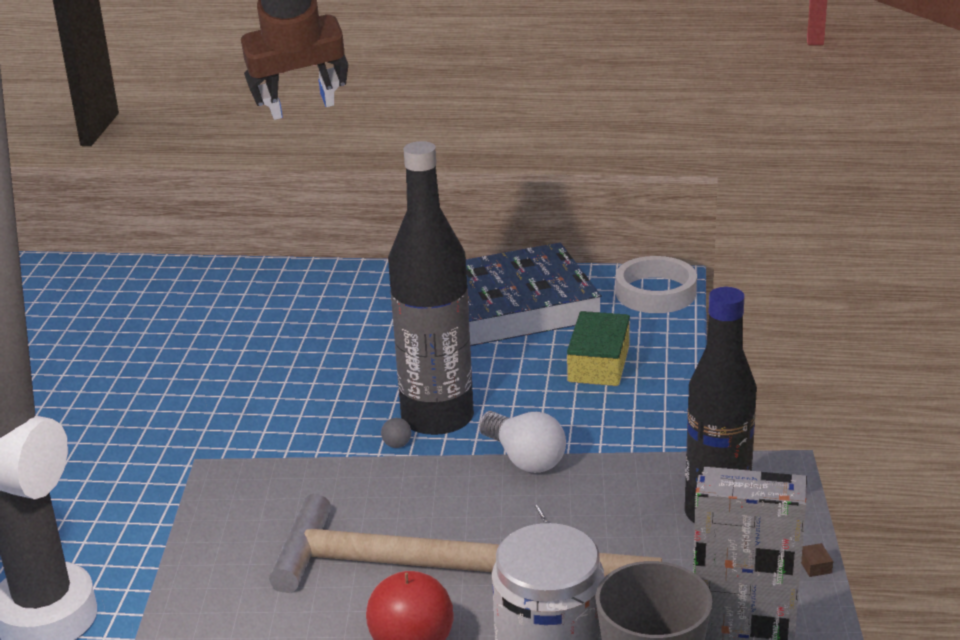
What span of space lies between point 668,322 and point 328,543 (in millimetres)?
535

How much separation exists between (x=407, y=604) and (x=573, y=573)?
0.152m

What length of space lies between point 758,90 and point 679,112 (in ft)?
0.885

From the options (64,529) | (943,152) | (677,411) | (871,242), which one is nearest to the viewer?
(64,529)

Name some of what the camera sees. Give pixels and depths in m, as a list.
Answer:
- bottle (720, 397): 1.326 m
- block (816, 560): 1.333 m

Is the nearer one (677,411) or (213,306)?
(677,411)

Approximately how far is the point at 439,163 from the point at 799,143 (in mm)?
927

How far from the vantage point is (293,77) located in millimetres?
4462

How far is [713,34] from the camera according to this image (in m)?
4.626

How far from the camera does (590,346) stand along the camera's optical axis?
1.607m

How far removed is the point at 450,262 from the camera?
4.794ft

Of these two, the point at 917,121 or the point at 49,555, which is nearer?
the point at 49,555

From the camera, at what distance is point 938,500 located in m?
2.615

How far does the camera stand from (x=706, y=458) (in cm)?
136.0

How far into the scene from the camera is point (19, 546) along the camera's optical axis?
4.118ft

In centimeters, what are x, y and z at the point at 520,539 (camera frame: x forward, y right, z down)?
(120.2, 3.2, 17.3)

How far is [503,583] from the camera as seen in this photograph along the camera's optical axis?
1.175 metres

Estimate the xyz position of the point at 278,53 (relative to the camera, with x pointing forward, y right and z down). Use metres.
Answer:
(1.533, -0.203, -0.269)
